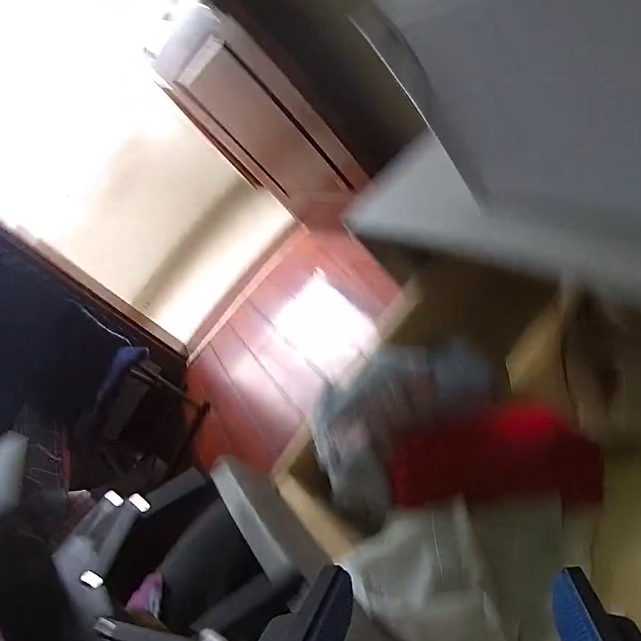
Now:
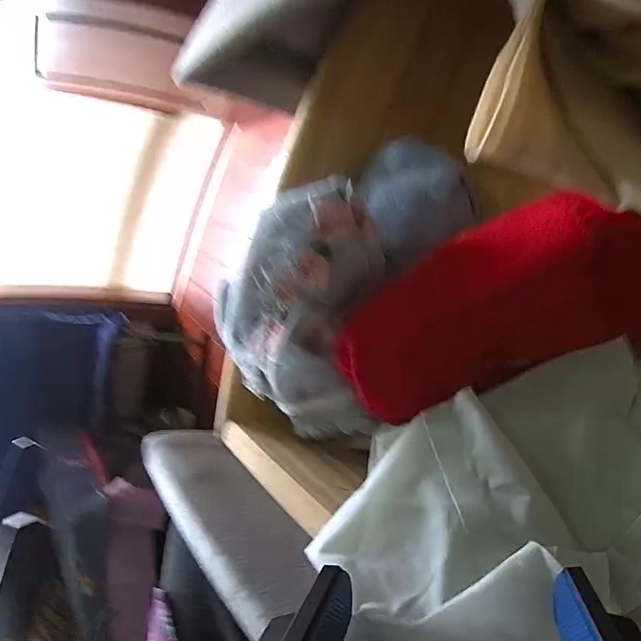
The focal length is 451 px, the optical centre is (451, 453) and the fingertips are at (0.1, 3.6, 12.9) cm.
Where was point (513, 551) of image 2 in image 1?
[467, 594]
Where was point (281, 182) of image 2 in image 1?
[386, 336]
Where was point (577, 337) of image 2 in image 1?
[534, 484]
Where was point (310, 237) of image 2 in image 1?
[405, 387]
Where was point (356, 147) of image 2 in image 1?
[432, 328]
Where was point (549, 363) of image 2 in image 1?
[514, 496]
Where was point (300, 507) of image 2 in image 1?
[327, 541]
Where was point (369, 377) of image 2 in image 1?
[408, 476]
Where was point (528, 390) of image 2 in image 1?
[495, 513]
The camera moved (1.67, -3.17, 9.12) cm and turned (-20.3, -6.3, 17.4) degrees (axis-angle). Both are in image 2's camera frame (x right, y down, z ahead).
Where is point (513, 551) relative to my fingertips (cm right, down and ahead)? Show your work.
Same point in image 1: (467, 594)
Lens distortion: too large to triangulate
Estimated depth ~ 11.6 cm
Right of the camera = (x - centre x) * depth / focal length = (513 - 451) * 11.6 / 451 = 1.6 cm
Down from the camera = (y - centre y) * depth / focal length = (551 - 453) * 11.6 / 451 = 2.5 cm
Offset = (right, down, depth) - fingertips = (1.6, 2.5, 11.6) - (0.1, 3.6, 12.9) = (1.5, -1.1, -1.3) cm
Between the fingers? maybe
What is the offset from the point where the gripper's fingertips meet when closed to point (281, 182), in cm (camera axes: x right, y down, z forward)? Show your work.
Same point in image 1: (386, 336)
Lens distortion: too large to triangulate
Estimated depth ~ 17.0 cm
Right of the camera ~ -7.9 cm
Down from the camera ~ -12.6 cm
Offset = (right, down, depth) - fingertips = (-7.9, -12.6, 17.0) - (0.1, 3.6, 12.9) = (-8.0, -16.2, 4.1) cm
Between the fingers? no
